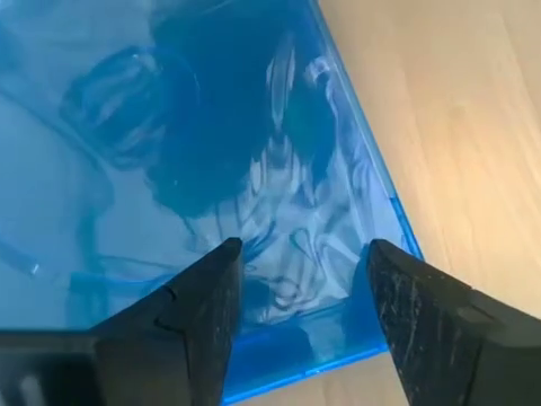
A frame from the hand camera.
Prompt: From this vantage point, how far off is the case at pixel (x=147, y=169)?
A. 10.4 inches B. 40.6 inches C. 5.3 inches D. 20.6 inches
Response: C

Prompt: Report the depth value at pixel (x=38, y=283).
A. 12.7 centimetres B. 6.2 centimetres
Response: A

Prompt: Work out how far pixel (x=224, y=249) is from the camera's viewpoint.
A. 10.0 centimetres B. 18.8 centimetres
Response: A

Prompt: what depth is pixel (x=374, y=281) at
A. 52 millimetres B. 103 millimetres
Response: B

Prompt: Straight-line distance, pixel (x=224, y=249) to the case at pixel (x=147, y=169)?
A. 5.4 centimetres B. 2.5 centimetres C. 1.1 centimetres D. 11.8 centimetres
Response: A

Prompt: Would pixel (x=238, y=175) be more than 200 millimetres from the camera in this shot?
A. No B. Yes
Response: A

